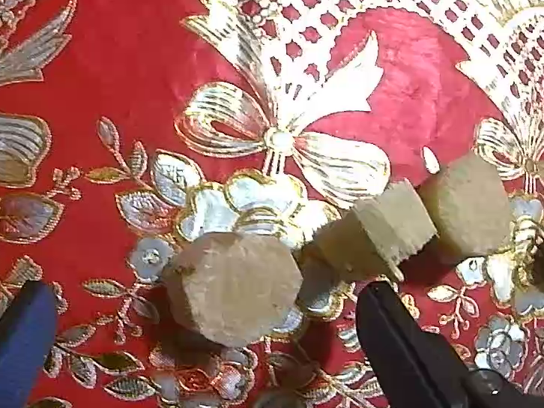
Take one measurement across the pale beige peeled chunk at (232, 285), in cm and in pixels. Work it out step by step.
True span ≈ 3.2 cm
Edge pixels: (181, 324), (285, 246)
Apparent span = √((285 − 181)² + (324 − 246)²) = 130 px
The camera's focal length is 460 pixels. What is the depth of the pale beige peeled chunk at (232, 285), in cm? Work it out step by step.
Depth = focal length × true span ÷ apparent span = 460 × 3.2 ÷ 130 = 11.3 cm
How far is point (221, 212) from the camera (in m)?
0.132
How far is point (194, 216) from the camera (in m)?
0.130
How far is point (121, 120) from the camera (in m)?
0.136
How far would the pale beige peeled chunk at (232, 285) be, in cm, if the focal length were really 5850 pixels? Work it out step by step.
Depth = focal length × true span ÷ apparent span = 5850 × 3.2 ÷ 130 = 144.0 cm
